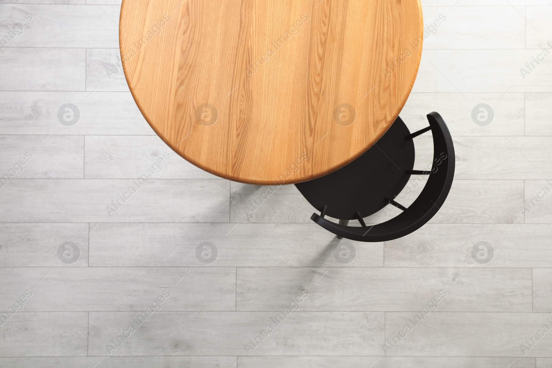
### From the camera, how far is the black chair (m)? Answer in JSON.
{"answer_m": 1.33}

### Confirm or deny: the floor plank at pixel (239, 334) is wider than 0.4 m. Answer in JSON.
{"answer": false}

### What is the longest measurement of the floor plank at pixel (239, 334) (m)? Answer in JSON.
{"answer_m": 1.21}

